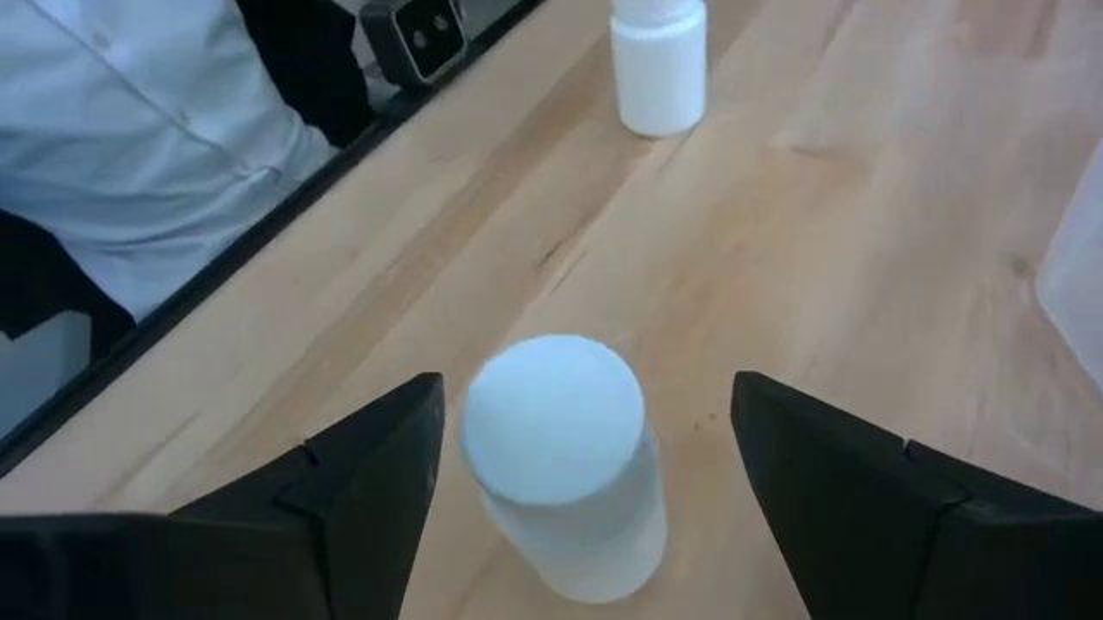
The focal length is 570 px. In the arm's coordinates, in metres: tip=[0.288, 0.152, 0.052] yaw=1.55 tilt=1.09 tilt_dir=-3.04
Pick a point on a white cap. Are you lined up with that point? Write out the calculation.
White cap: pixel (554, 415)
Where the gripper would land, going straight down: (603, 404)
Offset right in the image: about -0.009 m
Offset up in the image: about -0.004 m
Image right, in the arm's axes = (cos(yaw), sin(yaw)) = (cos(1.55), sin(1.55)) = (0.021, 1.000)
Image up, in the arm's axes = (-sin(yaw), cos(yaw)) = (-1.000, 0.021)
Move = offset right * image right + offset up * image up = -0.009 * (0.021, 1.000) + (-0.004) * (-1.000, 0.021) = (0.004, -0.009) m
New position = tip + move = (0.288, 0.152) + (0.004, -0.009) = (0.292, 0.143) m
Length of the move = sqrt(0.004^2 + (-0.009)^2) = 0.010 m
Lined up (within 0.02 m)? 0.010 < 0.02, so yes
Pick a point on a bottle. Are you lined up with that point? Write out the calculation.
Bottle: pixel (657, 26)
Where the gripper would land, going straight down: (603, 404)
Offset right in the image: about 0.032 m
Offset up in the image: about 0.177 m
Image right, in the arm's axes = (cos(yaw), sin(yaw)) = (cos(1.55), sin(1.55)) = (0.021, 1.000)
Image up, in the arm's axes = (-sin(yaw), cos(yaw)) = (-1.000, 0.021)
Move = offset right * image right + offset up * image up = 0.032 * (0.021, 1.000) + 0.177 * (-1.000, 0.021) = (-0.176, 0.036) m
New position = tip + move = (0.288, 0.152) + (-0.176, 0.036) = (0.112, 0.188) m
Length of the move = sqrt((-0.176)^2 + 0.036^2) = 0.180 m
Lined up (within 0.02 m)? 0.180 >= 0.02, so no
